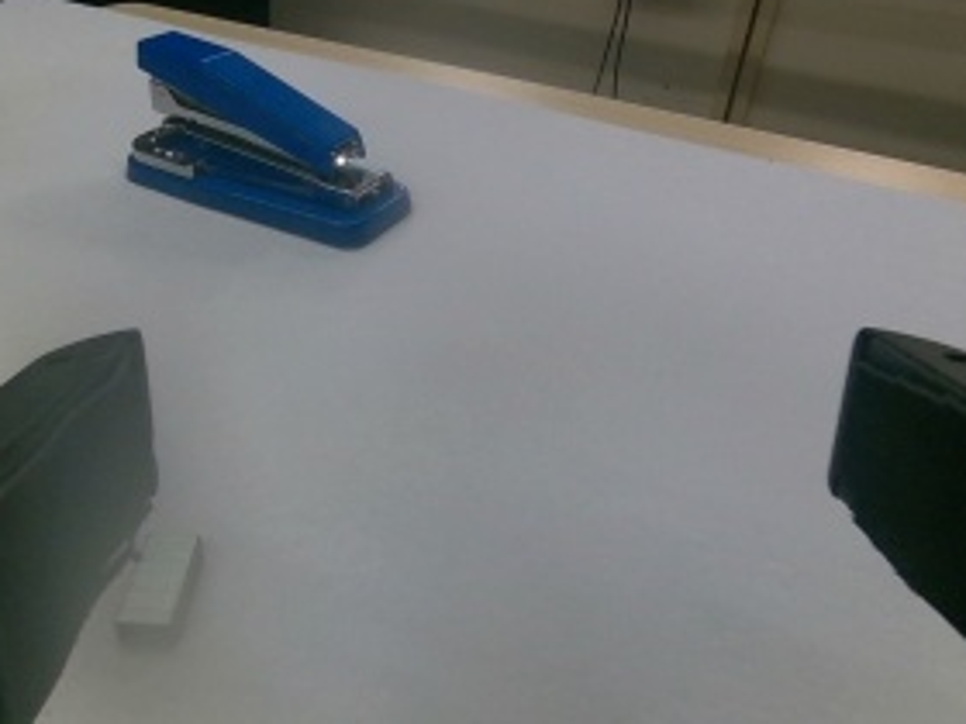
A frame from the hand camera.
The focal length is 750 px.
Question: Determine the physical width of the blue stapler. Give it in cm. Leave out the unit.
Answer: 5.9

